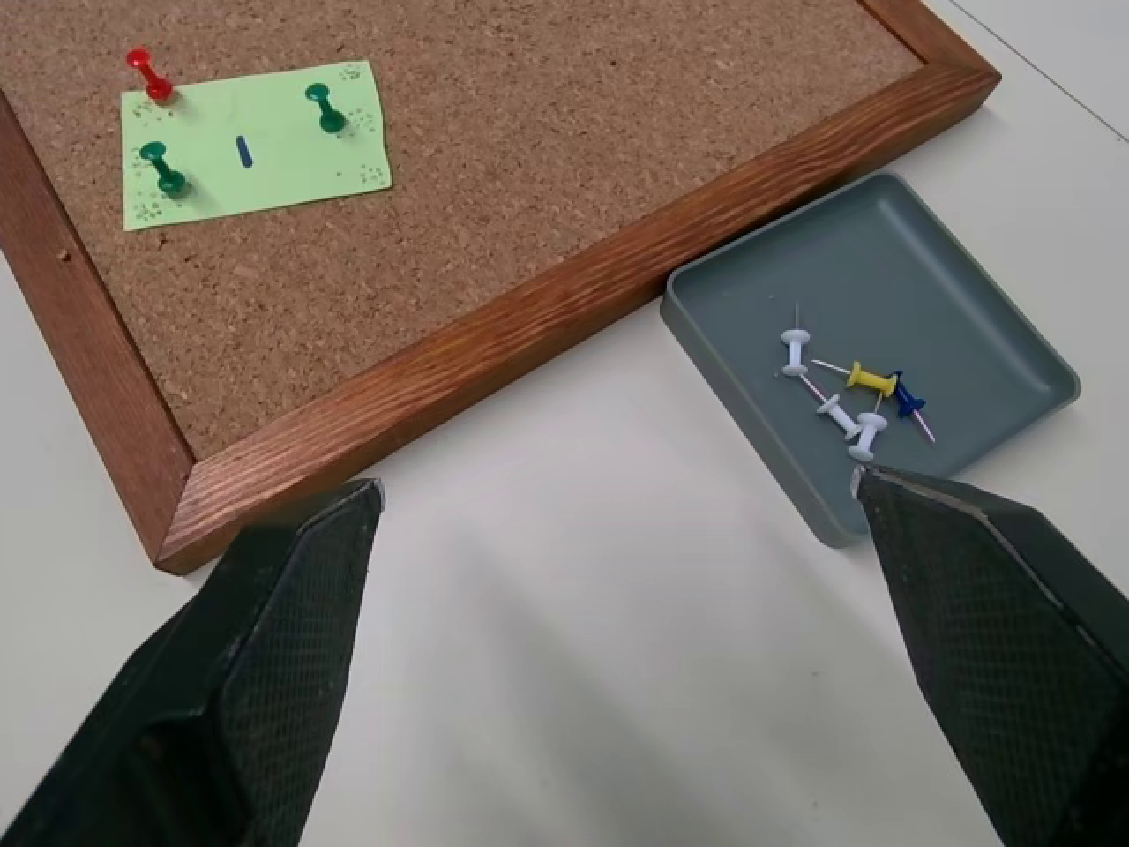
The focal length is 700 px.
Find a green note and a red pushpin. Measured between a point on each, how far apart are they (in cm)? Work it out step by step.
Green note: at (304, 163), depth: about 20.7 cm
Red pushpin: at (159, 89), depth: about 20.6 cm
Difference in the image plane: about 4.9 cm
Depth difference = 20.7 - 20.6 = 0.1 cm
Straight-line distance = sqrt(difference in the image plane^2 + depth difference^2) = sqrt(4.9^2 + 0.1^2) = 4.9 cm
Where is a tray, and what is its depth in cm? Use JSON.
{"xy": [891, 295], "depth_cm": 22.0}
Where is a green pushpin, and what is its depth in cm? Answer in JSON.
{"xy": [330, 122], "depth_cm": 21.0}
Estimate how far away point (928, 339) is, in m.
0.217
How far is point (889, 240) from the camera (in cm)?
22.6
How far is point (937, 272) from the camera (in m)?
0.223
